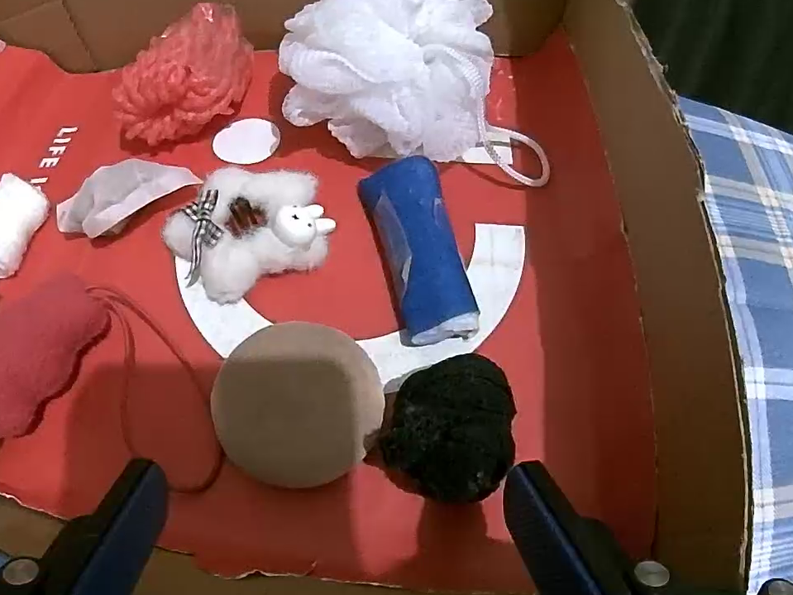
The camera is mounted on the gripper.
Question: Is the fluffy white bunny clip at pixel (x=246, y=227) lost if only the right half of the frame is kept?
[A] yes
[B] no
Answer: A

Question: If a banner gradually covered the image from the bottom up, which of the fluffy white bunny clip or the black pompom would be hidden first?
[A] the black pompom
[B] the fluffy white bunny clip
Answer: A

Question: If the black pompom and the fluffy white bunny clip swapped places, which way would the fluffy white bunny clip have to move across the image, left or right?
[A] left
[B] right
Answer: B

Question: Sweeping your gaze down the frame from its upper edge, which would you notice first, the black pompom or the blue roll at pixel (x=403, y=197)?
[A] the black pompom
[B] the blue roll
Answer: B

